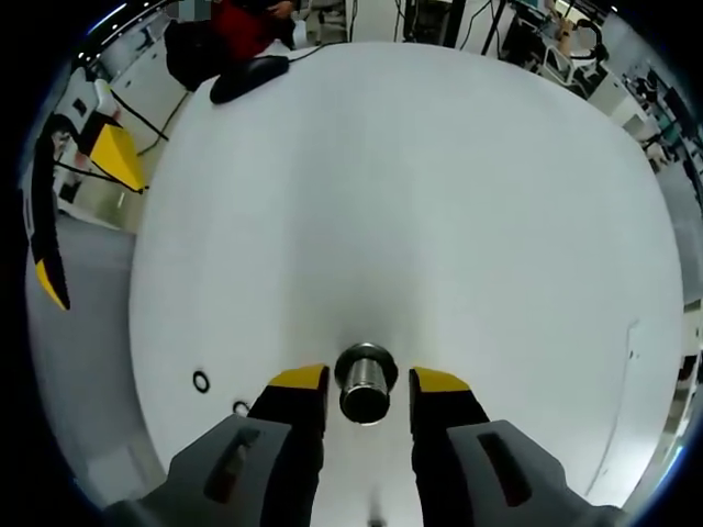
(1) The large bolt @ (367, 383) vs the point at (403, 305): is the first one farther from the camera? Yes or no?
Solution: no
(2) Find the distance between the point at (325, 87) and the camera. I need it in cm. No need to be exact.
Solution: ~19 centimeters
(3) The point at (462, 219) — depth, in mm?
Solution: ~153 millimeters
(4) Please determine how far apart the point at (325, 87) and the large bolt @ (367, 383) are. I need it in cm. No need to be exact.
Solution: ~26 centimeters
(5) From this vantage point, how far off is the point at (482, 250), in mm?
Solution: ~148 millimeters
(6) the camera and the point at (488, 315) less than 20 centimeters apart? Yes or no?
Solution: yes
